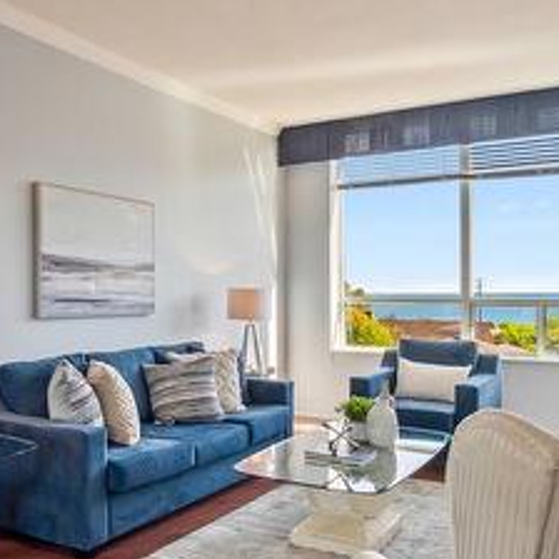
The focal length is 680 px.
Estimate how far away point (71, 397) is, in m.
3.406
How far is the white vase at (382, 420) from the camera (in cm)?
343.4
